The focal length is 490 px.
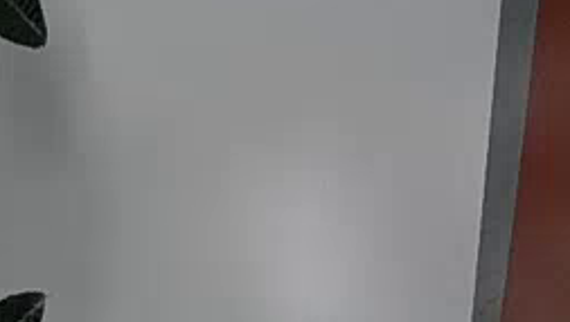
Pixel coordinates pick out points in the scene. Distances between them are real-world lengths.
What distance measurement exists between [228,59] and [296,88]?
0.159ft

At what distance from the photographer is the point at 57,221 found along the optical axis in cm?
23.0

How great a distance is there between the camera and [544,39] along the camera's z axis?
78.20 inches

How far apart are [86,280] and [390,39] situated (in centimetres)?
23.4

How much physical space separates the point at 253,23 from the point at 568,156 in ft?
8.064

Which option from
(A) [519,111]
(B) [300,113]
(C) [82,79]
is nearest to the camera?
(C) [82,79]

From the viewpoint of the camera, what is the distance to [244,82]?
26.6 centimetres

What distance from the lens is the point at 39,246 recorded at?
22.8cm

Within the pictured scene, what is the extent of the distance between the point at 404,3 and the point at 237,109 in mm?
135

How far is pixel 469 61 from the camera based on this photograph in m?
0.372

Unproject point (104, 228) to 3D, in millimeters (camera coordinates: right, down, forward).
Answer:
(-93, 35, 242)

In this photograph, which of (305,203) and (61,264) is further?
(305,203)

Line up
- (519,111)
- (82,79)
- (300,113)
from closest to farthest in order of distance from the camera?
(82,79)
(300,113)
(519,111)

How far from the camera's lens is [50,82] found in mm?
213

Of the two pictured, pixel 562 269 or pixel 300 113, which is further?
pixel 562 269

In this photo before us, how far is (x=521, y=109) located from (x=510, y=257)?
2.206 feet

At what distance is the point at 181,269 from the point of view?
0.273 meters

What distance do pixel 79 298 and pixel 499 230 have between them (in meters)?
2.137

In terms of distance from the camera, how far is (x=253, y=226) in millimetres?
295

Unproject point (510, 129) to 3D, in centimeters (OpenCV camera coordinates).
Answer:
(86.9, -12.2, 198.4)

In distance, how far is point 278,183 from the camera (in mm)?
298

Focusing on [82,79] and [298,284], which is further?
[298,284]

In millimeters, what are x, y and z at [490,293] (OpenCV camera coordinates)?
(883, 579, 2192)
